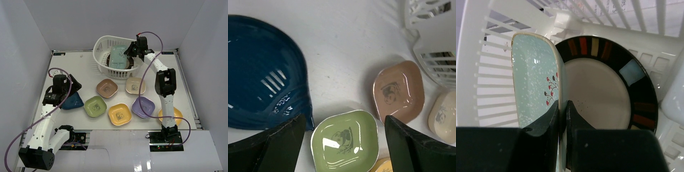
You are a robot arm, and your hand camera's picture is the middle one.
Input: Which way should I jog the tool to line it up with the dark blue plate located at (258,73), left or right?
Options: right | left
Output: left
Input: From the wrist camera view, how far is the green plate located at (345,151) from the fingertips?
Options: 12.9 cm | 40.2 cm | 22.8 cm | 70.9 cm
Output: 22.8 cm
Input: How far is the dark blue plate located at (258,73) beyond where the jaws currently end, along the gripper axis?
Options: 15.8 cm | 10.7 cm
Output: 10.7 cm
